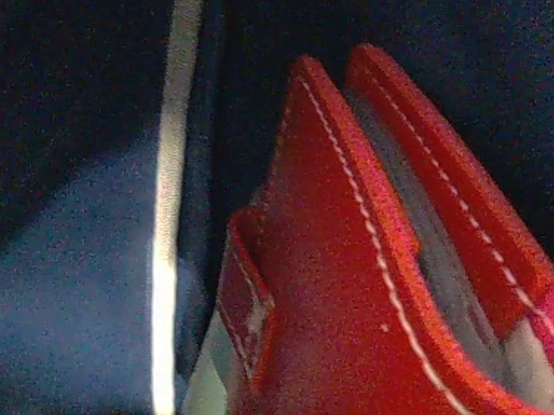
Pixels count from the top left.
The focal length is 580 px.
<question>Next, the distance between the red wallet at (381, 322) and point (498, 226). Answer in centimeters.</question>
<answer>About 1.6 centimeters.</answer>
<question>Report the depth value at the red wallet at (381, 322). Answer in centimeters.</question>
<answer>About 6.1 centimeters.</answer>
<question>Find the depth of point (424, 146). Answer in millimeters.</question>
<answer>About 71 millimeters.</answer>
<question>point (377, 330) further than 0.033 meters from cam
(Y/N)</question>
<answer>Y.</answer>
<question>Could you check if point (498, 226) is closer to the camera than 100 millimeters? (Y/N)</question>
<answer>Y.</answer>
